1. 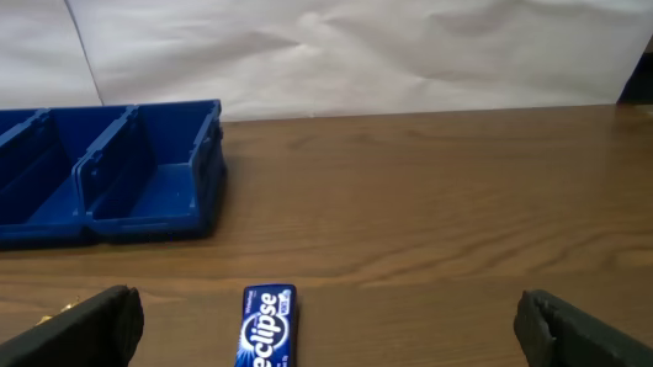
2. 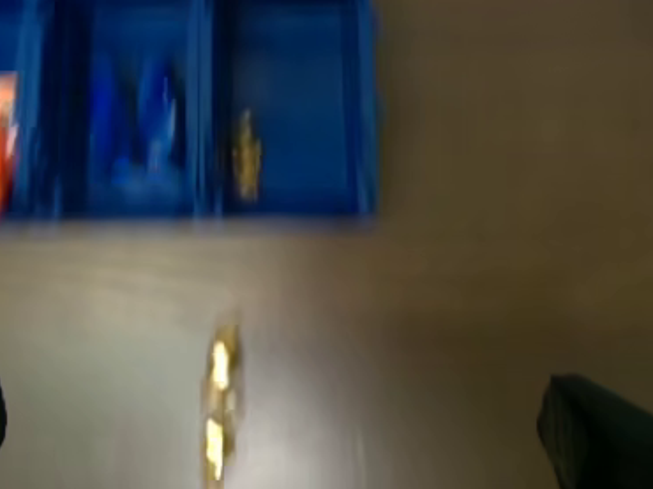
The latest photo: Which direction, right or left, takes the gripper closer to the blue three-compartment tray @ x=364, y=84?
right
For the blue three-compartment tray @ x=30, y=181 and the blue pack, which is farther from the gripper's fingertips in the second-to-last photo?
blue three-compartment tray
